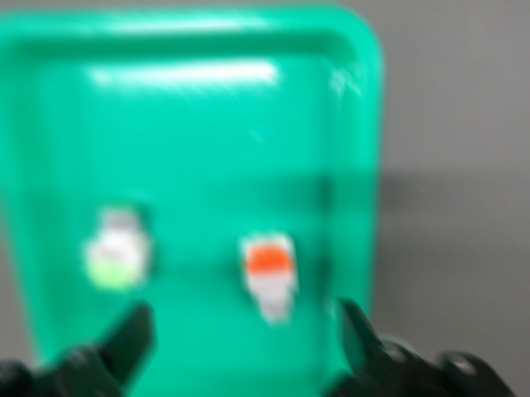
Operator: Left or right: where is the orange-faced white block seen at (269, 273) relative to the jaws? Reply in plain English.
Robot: For the orange-faced white block seen at (269, 273), it's right.
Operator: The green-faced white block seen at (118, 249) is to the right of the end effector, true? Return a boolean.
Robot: false
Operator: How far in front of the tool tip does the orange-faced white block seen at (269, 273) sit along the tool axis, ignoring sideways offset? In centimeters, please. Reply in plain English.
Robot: 7.7cm forward.
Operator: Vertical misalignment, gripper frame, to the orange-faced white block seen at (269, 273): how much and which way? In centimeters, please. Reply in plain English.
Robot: 0.2cm up in the tool frame.
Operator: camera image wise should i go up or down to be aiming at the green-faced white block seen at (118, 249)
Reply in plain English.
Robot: Shift up, then it points at the green-faced white block seen at (118, 249).
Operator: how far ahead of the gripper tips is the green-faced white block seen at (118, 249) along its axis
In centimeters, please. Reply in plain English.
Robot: That'd be 7.7cm.
